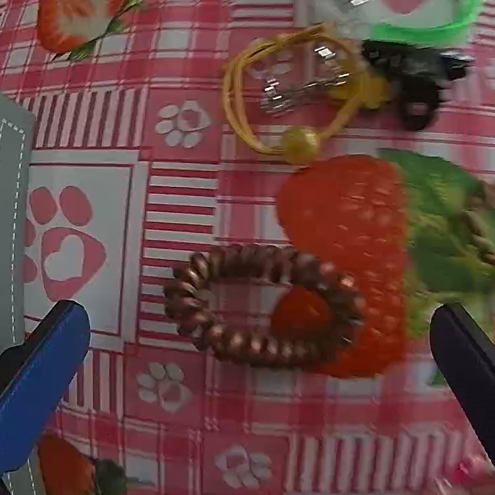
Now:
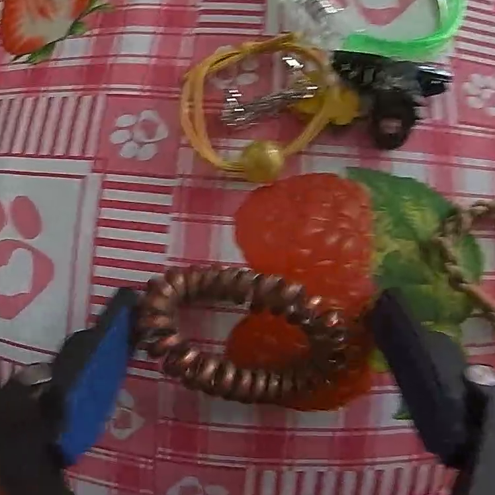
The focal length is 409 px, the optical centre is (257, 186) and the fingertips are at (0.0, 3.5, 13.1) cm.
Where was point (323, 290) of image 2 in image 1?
[360, 263]
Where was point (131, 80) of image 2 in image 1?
[171, 73]
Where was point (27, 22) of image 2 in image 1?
[65, 21]
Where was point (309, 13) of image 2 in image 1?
[337, 5]
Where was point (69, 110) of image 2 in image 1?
[113, 103]
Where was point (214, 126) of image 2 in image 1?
[254, 114]
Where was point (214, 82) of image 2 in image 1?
[251, 72]
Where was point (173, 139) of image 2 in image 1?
[215, 127]
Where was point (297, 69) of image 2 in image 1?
[329, 59]
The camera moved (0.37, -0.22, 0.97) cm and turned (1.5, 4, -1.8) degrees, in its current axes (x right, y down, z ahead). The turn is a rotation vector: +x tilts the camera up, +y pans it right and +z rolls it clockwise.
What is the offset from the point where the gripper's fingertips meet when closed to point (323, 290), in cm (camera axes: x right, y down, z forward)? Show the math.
Same point in image 1: (360, 263)
Lens distortion: small
With the camera's turn undone = (360, 263) rotated by (-1.5, -4, 1.8) degrees = (328, 276)
Parallax in y = 276 − 290 = -14 px
Pixels from centre = 276 − 186 = 90 px
Depth = (focal length × move down − pixels from centre × move ahead) ÷ parallax = (409 × (-0.22) − 90 × 0.97) ÷ (-14) = (-89.98 − 87.3) ÷ (-14) = -177.28 ÷ (-14) = 12.7 cm
Right of the camera = (x − centre x) × depth ÷ focal length = (323 − 257) × 12.7 ÷ 409 = 2.0 cm
Down from the camera = (y − centre y) × depth ÷ focal length = (290 − 186) × 12.7 ÷ 409 = 3.2 cm
From the fingertips = (right, down, depth) − fingertips = (2.0, 3.2, 12.7) − (0.0, 3.5, 13.1) = (2.0, -0.3, -0.4) cm
Between the fingers? maybe
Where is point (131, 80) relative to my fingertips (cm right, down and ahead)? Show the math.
Same point in image 1: (171, 73)
Lens distortion: too large to triangulate
Estimated depth ≈ 14.0 cm
Right of the camera ≈ -4.6 cm
Down from the camera ≈ -3.9 cm
From the fingertips = (right, down, depth) − fingertips = (-4.6, -3.9, 14.0) − (0.0, 3.5, 13.1) = (-4.6, -7.4, 0.9) cm
Between the fingers? no
